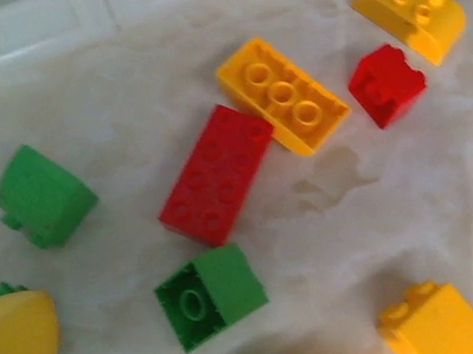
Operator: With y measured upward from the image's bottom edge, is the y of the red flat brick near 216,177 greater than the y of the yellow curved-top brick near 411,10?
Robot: No.
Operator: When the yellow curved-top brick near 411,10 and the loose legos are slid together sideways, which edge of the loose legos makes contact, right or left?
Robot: Right.
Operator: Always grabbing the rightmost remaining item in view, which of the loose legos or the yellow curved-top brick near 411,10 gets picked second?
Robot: The loose legos.
